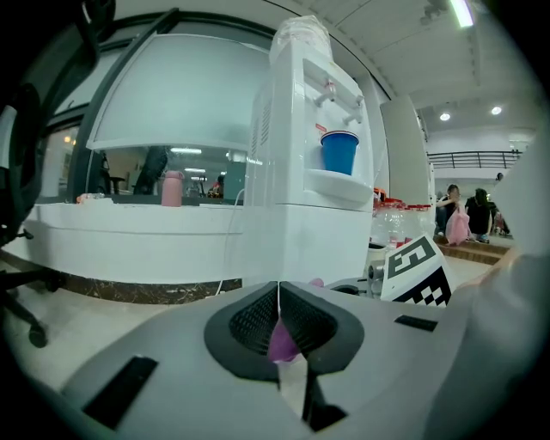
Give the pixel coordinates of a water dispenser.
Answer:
(302,171)

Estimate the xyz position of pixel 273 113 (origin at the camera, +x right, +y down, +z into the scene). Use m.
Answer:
(-0.007, -0.223, 0.232)

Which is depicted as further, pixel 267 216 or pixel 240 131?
pixel 240 131

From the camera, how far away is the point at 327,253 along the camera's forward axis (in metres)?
0.235

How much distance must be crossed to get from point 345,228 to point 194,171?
0.906 metres

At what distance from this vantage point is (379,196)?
1099mm

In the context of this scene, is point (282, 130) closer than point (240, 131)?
Yes

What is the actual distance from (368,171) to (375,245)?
0.550 meters

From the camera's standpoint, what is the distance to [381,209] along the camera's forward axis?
732 millimetres

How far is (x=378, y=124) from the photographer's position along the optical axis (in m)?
1.121

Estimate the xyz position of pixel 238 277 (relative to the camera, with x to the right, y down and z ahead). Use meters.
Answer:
(-0.156, 0.237, 0.485)

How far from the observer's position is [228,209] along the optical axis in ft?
1.494

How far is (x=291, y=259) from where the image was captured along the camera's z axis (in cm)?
19.7

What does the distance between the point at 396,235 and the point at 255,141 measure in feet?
3.100

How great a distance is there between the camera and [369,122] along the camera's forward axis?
1.208 metres

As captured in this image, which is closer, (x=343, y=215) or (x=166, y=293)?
(x=343, y=215)

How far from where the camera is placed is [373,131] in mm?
1191

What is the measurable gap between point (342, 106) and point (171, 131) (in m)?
0.902
